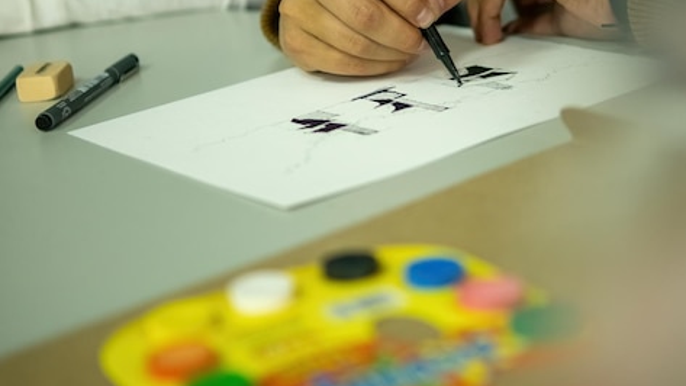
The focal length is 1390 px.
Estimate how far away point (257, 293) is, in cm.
76.6
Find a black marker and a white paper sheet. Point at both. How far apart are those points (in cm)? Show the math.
Black marker: at (86, 93), depth ≈ 112.7 cm
White paper sheet: at (363, 118), depth ≈ 103.6 cm
Gap across the image ≈ 22.9 cm
Depth gap = 112.7 − 103.6 = 9.1 cm
Straight-line distance = √(gap across the image² + depth gap²) = √(22.9² + 9.1²) = 24.6 cm
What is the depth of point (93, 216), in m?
0.907
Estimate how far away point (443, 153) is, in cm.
95.1
